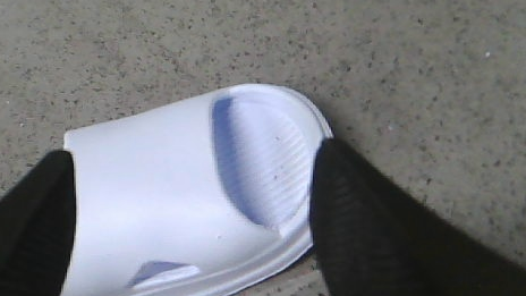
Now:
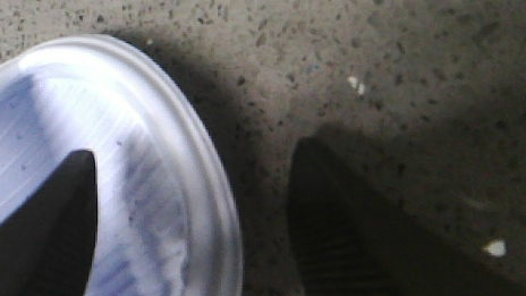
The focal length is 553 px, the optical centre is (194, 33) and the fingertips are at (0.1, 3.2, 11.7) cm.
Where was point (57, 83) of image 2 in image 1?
[246, 106]
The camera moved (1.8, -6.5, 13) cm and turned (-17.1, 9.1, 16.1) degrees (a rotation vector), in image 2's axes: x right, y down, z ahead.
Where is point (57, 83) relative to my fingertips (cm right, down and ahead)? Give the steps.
Match in image 1: (246, 106)
Lens distortion: small
Corrected for the turn = (246, 106) rotated by (17.1, -9.1, -16.1) degrees = (153, -63)
Disparity in y = -63 - 83 = -146 px
Pixels from centre = -63 - 33 = -96 px
Depth = (focal length × move down - pixels from centre × move ahead) / disparity = (553 × (-6.5) - (-96) × 13) / (-146) = (-3594.5 - (-1248)) / (-146) = -2346.5 / (-146) = 16.1 cm
Right of the camera = (x - centre x) × depth / focal length = (57 - 194) × 16.1 / 553 = -4.0 cm
Down from the camera = (y - centre y) × depth / focal length = (83 - 33) × 16.1 / 553 = 1.5 cm
From the fingertips = (right, down, depth) - fingertips = (-4.0, 1.5, 16.1) - (0.1, 3.2, 11.7) = (-4.1, -1.7, 4.4) cm
If I closed now, would that point be between the fingertips? no
